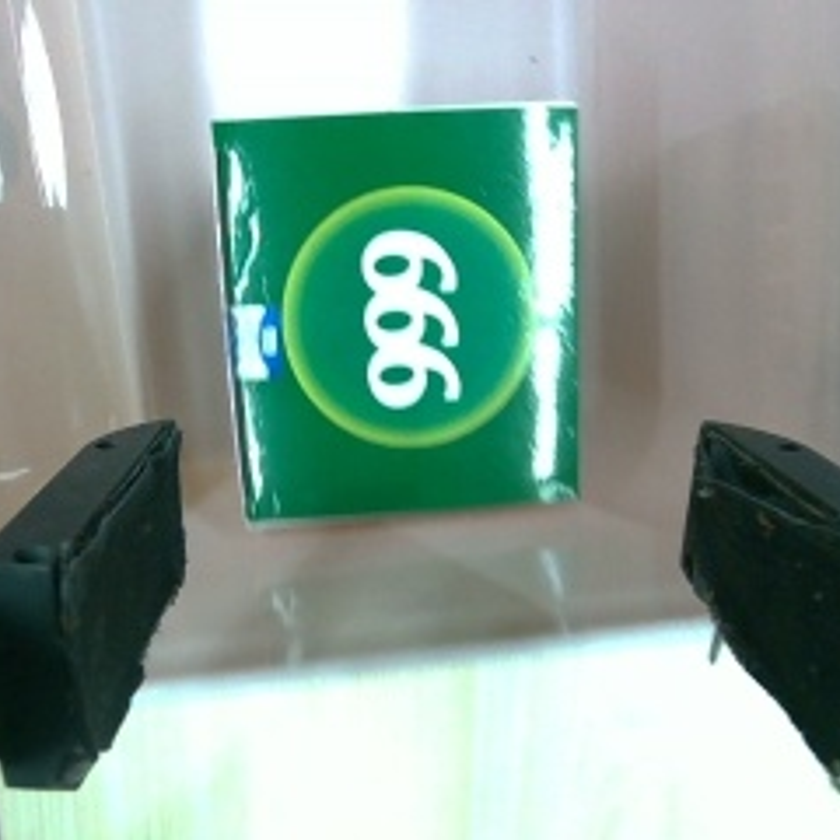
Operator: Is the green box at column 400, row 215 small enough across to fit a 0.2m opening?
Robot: yes
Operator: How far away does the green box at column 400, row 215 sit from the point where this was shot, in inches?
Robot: The depth is 6.1in.
